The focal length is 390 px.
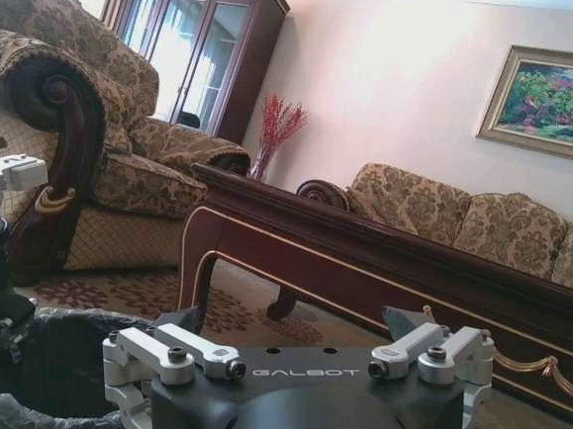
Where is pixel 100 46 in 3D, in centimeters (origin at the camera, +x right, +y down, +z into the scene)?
(-83.7, -75.5, 172.3)

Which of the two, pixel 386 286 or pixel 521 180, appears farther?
pixel 521 180

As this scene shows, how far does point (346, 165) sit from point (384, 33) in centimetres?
107.0

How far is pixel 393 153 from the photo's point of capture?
294.2cm

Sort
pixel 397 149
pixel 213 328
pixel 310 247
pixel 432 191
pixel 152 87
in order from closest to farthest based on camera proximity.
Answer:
pixel 310 247, pixel 213 328, pixel 152 87, pixel 432 191, pixel 397 149

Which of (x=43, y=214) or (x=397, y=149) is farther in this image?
(x=397, y=149)

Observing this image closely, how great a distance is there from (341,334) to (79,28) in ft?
5.759

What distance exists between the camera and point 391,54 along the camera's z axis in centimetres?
302.2

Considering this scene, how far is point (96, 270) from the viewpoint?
56.18 inches

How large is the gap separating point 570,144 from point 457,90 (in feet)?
2.599

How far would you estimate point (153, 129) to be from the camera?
1.933 metres

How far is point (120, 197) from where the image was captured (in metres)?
1.251

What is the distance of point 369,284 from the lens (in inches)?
32.11

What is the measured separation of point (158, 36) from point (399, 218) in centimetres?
270.7

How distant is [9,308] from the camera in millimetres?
361

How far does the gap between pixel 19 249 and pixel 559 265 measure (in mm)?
2571

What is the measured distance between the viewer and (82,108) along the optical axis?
3.500 feet

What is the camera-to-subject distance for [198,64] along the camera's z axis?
3.253 m

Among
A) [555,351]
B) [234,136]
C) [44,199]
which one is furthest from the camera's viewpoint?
[234,136]

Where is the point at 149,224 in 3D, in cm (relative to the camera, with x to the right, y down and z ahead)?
(-53.0, 4.0, 148.4)

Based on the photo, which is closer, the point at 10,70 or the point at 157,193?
the point at 10,70

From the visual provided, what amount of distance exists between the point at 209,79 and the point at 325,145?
110.4 cm

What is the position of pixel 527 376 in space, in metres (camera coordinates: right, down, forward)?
(0.435, 0.292, 0.700)
